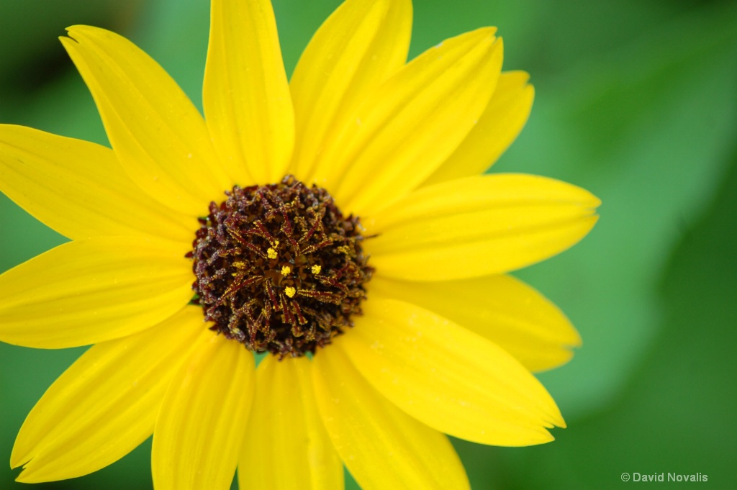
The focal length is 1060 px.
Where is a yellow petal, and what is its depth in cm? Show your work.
Pixel: (479, 227)
Endpoints: (366, 247), (599, 203)
Size in the image = √((599 − 366)² + (247 − 203)²) = 237 px
True size ≈ 2.2 cm
Distance = focal length × true size ÷ size in the image = 1060 × 2.2 ÷ 237 = 9.8 cm
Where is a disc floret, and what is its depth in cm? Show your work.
Pixel: (279, 267)
Endpoints: (200, 219), (359, 314)
Size in the image = √((359 − 200)² + (314 − 219)²) = 185 px
True size ≈ 1.8 cm
Distance = focal length × true size ÷ size in the image = 1060 × 1.8 ÷ 185 = 10.3 cm
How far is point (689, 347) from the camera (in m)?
0.132
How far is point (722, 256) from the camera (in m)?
0.131
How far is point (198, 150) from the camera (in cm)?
10.0
